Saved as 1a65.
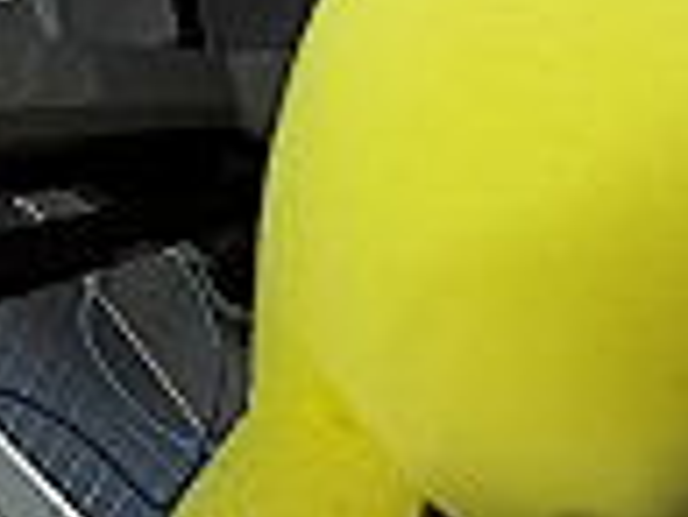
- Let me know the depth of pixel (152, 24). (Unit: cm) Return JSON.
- {"answer_cm": 51.0}
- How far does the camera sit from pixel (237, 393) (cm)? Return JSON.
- {"answer_cm": 51.1}
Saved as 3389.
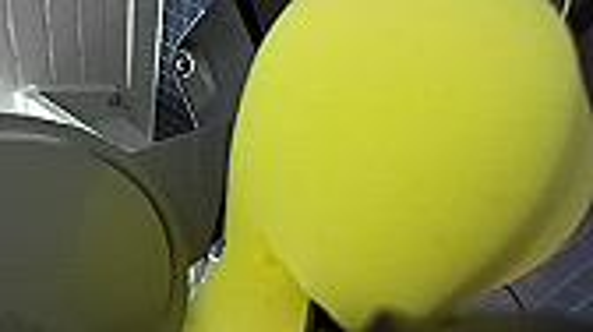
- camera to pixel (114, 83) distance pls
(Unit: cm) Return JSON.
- {"answer_cm": 103.5}
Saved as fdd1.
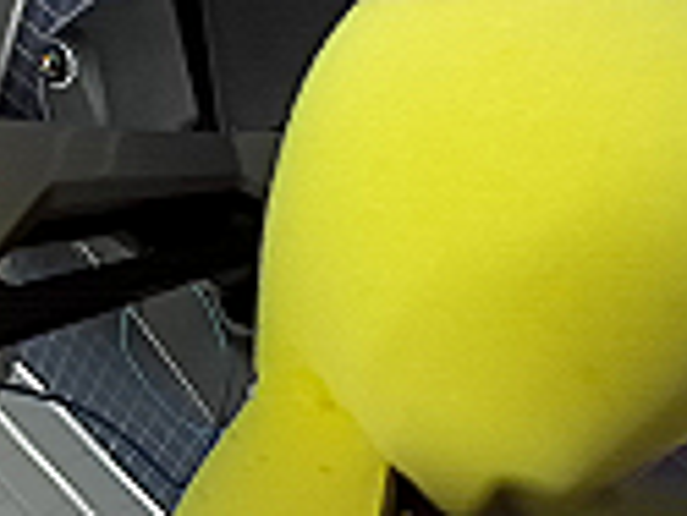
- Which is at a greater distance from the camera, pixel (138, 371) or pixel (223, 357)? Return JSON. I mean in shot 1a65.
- {"answer": "pixel (138, 371)"}
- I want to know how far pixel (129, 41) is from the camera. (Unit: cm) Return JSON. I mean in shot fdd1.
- {"answer_cm": 53.6}
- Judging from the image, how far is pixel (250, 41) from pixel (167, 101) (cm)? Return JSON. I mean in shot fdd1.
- {"answer_cm": 11.0}
